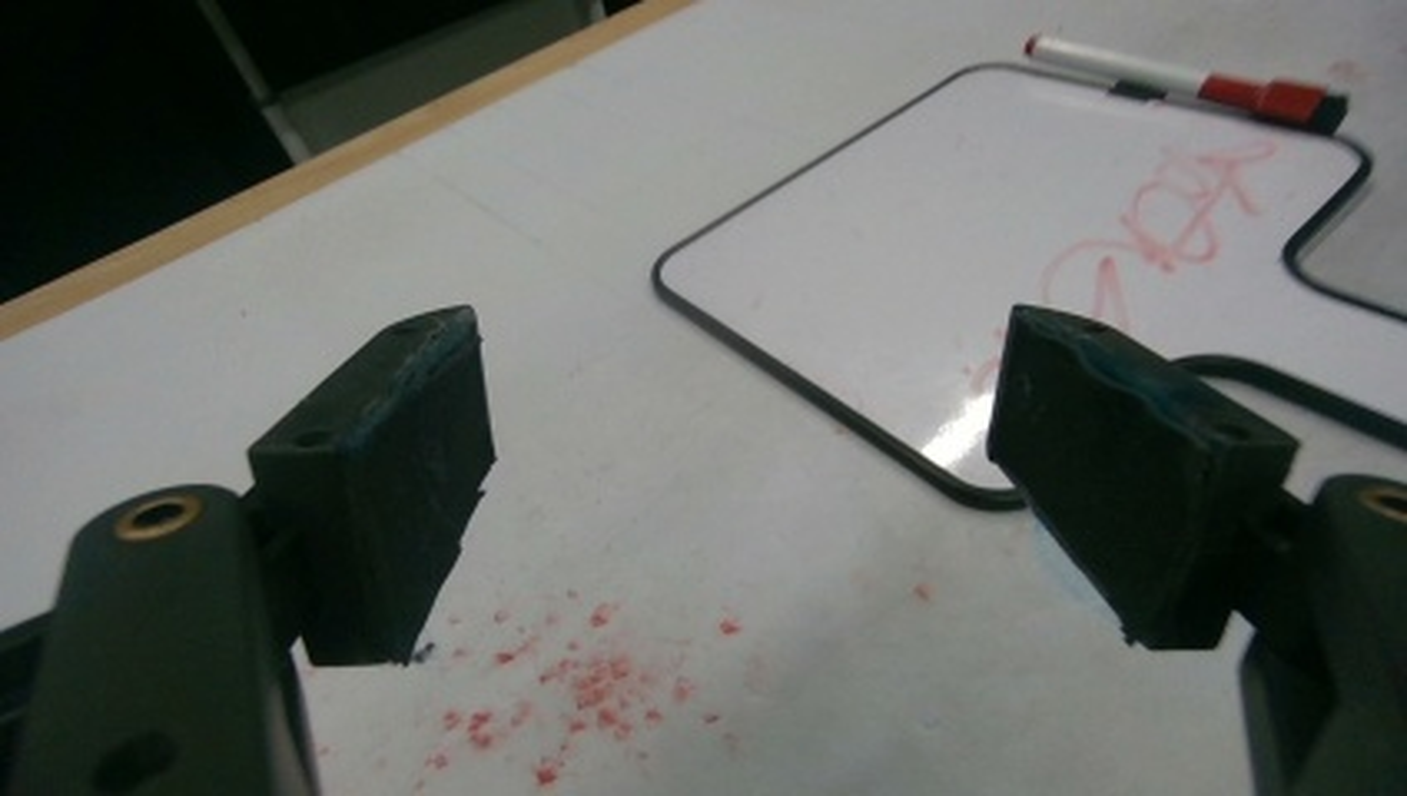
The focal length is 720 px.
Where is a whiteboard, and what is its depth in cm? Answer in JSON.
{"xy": [1036, 190], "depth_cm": 25.6}
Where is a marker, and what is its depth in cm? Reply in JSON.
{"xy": [1282, 101], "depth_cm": 25.5}
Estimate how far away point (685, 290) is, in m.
0.25
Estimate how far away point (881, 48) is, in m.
0.37
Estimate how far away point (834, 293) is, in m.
0.24
